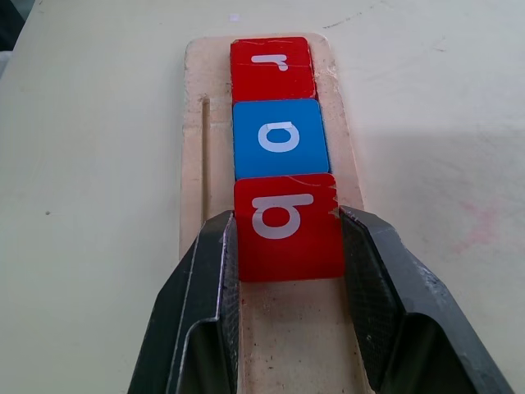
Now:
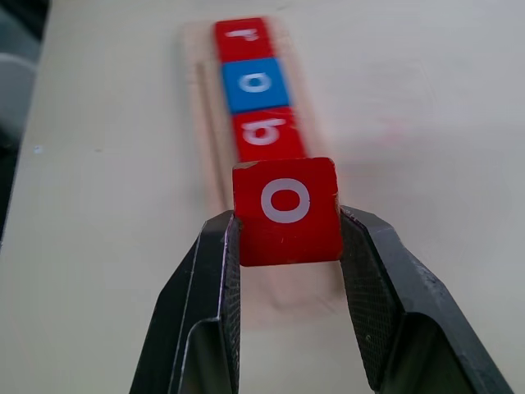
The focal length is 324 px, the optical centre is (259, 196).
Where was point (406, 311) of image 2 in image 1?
on the gripper
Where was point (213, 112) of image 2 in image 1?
[213, 175]
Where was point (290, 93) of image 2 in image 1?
[330, 156]
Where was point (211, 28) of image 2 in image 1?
[229, 49]
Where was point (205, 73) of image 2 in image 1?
[210, 115]
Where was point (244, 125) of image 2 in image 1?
[253, 204]
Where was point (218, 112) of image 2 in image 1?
[220, 175]
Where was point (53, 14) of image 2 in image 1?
[36, 22]
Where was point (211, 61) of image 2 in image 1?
[220, 98]
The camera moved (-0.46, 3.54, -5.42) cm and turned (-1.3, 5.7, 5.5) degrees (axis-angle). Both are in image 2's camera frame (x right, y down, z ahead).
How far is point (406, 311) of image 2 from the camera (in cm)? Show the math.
In image 1: it moves with the camera, so can't triangulate
Estimated depth ≈ 5.7 cm
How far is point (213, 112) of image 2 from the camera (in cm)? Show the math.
In image 1: (213, 175)
Lens distortion: small
Corrected for the turn = (213, 175) rotated by (1.3, -5.7, -5.5) degrees = (177, 173)
Shift in y = 173 - 112 = 61 px
Pixels from centre = 173 - 196 = -23 px
Depth = (focal length · move down - pixels from centre · move ahead) / shift = (324 · 3.54 - (-23) · (-5.42)) / 61 = (1146.96 - 124.66) / 61 = 1022.3 / 61 = 16.8 cm
